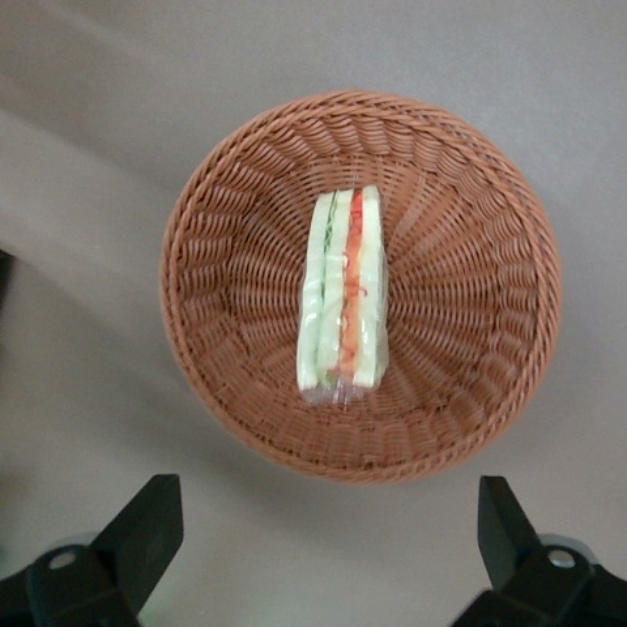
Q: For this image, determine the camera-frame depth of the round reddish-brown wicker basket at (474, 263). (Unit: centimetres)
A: ~38.9 cm
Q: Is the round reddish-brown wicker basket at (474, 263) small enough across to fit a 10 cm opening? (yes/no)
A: no
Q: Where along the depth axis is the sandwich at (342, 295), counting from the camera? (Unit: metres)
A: ~0.325 m
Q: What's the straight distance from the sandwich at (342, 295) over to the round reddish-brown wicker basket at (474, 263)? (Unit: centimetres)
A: ~12.0 cm
